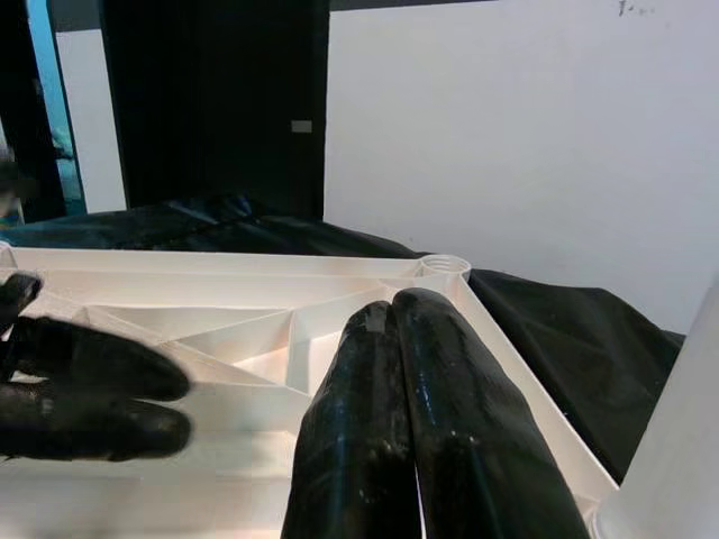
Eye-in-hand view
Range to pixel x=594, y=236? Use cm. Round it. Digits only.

57

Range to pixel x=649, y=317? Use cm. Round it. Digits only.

55

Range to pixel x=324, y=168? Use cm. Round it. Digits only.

84

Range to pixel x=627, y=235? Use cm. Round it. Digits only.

55

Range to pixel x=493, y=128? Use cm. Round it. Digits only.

63

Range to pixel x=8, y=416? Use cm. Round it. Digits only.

14

